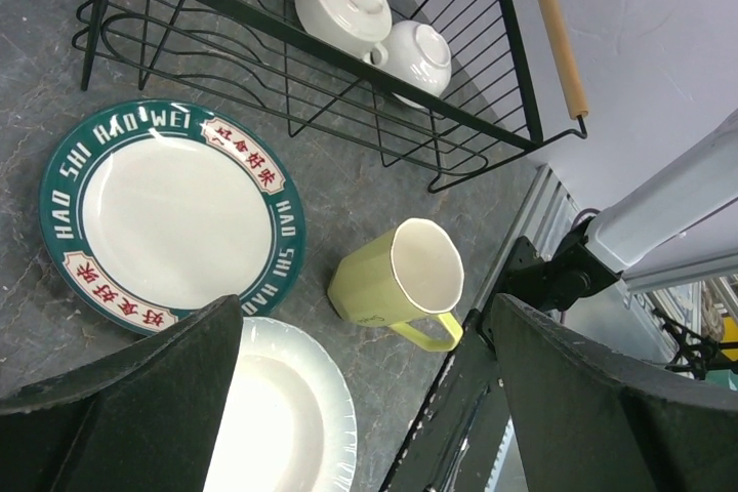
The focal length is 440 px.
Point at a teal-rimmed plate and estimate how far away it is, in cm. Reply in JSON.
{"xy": [173, 214], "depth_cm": 35.6}
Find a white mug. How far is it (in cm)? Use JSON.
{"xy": [414, 55], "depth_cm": 52.2}
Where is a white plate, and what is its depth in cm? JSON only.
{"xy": [284, 448], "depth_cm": 35.2}
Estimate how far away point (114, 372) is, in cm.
8.3
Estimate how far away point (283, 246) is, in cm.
40.0
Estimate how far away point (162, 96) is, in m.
0.387
